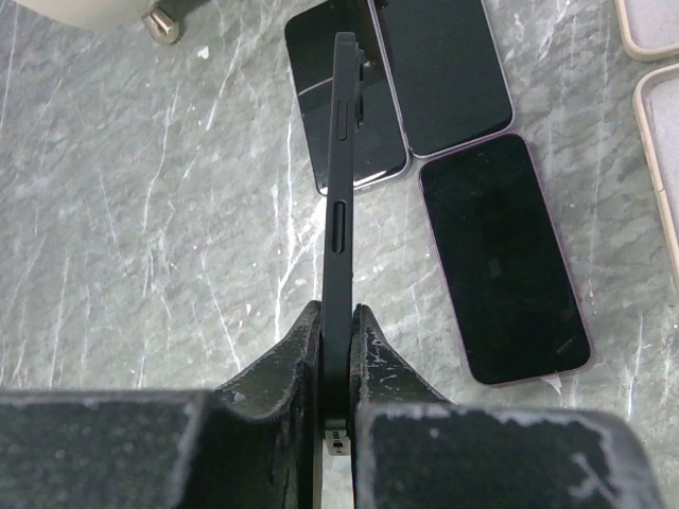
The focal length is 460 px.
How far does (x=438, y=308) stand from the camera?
29.3 cm

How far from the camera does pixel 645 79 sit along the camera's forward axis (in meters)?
0.249

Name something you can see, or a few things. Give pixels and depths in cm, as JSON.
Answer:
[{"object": "purple-edged phone", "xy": [503, 255], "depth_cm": 27.2}, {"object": "black phone", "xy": [343, 213], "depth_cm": 12.9}]

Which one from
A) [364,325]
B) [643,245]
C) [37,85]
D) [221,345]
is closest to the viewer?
[364,325]

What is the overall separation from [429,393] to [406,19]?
302 mm

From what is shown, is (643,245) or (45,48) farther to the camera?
(45,48)

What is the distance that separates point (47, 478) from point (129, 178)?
1.392ft

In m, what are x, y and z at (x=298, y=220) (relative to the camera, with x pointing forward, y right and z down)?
(0.341, -0.030, -0.025)

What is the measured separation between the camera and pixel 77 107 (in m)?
0.452

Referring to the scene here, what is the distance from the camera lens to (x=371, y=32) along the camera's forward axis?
1.058ft

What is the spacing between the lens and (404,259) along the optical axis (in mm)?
306

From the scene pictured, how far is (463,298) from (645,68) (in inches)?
6.80

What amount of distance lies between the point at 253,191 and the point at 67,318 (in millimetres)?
222

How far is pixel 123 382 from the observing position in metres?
0.394

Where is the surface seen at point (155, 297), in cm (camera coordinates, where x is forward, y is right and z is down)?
(38.9, -15.3, 3.6)

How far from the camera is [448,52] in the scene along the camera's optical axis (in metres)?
0.299

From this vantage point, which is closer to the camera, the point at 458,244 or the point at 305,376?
the point at 305,376

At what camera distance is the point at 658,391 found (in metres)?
0.240
